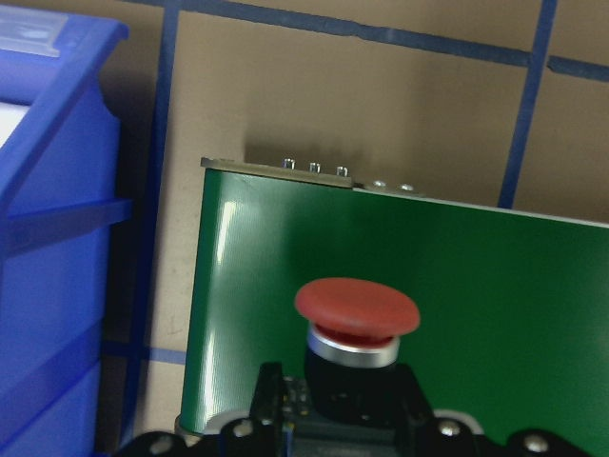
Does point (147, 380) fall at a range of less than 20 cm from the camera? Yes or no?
No.

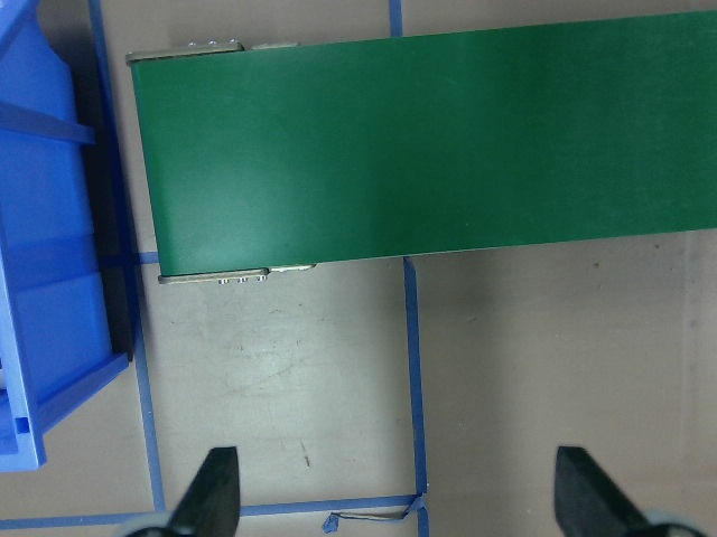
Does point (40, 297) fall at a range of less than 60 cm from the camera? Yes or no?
Yes.

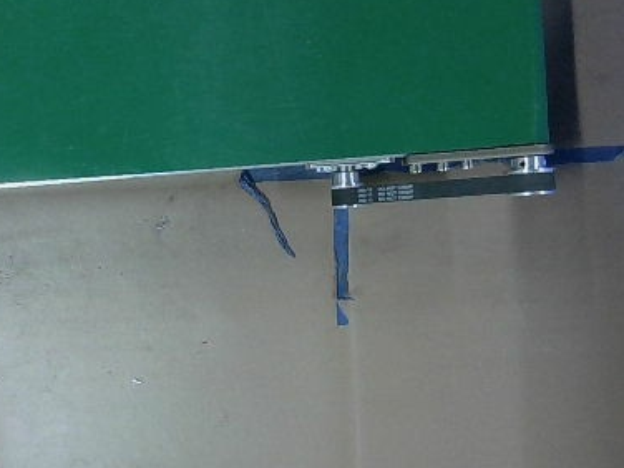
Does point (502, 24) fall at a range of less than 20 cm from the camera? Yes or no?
No.

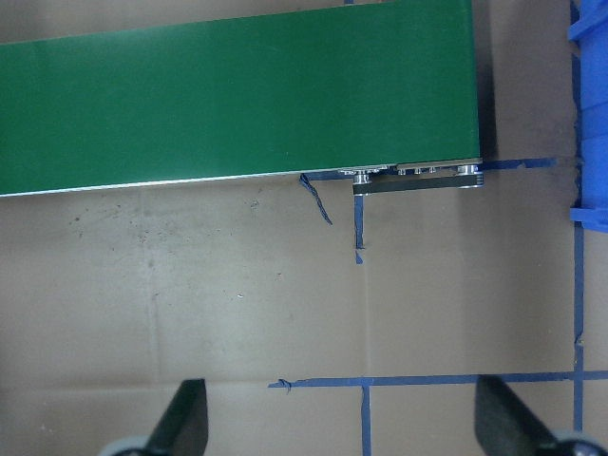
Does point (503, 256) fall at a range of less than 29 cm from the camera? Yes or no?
No.

